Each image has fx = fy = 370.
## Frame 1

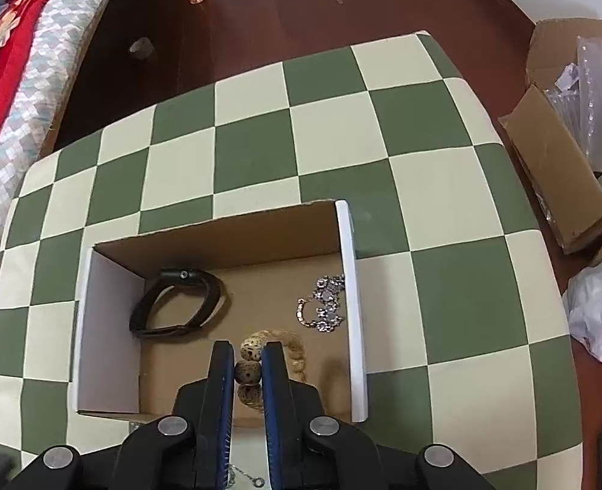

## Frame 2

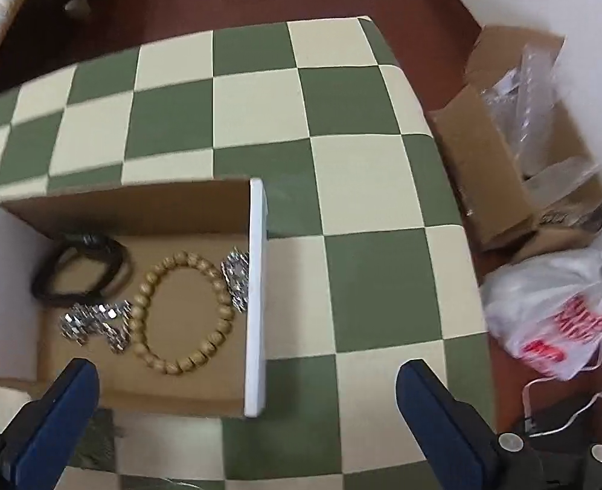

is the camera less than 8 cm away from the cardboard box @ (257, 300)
No
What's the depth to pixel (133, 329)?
It's roughly 22.9 cm from the lens.
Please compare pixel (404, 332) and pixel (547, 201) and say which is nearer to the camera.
Pretty sure it's pixel (404, 332).
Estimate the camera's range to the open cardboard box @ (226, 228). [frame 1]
About 23.4 cm from the camera.
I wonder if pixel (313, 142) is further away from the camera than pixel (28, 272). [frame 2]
Yes
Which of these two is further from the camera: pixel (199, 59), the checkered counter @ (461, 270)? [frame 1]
Pixel (199, 59) lies farther out.
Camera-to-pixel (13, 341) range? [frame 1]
That's 31.0 cm.
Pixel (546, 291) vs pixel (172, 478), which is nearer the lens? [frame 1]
Pixel (172, 478) is the nearer one.
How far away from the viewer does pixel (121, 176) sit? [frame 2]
The camera is 27.3 cm from pixel (121, 176).
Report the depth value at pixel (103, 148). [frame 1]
Somewhere near 38.5 cm.
